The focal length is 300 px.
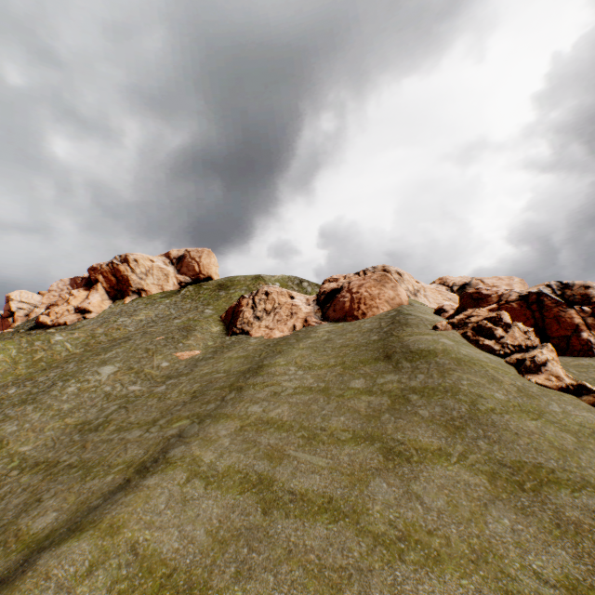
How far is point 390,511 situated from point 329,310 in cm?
2616

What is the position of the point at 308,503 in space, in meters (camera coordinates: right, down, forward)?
(0.31, 6.01, 8.68)

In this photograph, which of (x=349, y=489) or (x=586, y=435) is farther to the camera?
(x=586, y=435)

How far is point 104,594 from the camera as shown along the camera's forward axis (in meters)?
6.67

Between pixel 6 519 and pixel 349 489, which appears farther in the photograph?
pixel 6 519

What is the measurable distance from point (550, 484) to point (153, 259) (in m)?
72.1

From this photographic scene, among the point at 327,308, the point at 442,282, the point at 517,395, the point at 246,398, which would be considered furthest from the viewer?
the point at 442,282

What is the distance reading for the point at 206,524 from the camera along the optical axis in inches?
330

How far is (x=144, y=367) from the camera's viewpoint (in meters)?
27.4

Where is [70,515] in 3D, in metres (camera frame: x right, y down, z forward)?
(-7.65, 7.34, 10.02)

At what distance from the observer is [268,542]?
7.62 m

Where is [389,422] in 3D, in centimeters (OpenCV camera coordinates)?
(366, 500, 1191)

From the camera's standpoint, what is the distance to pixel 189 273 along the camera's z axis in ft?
221

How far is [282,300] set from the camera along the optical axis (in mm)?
38406

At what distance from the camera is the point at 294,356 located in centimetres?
2134

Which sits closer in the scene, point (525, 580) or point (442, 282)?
point (525, 580)

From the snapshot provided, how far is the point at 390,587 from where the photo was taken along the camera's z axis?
6355 mm

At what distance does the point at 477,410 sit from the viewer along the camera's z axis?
1169 cm

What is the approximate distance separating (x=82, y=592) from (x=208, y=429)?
6739mm

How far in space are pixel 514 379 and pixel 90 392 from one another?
1107 inches

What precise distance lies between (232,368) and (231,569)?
16.1 meters

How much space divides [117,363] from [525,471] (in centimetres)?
3060

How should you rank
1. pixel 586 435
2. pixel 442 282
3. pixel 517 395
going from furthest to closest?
pixel 442 282 > pixel 517 395 > pixel 586 435
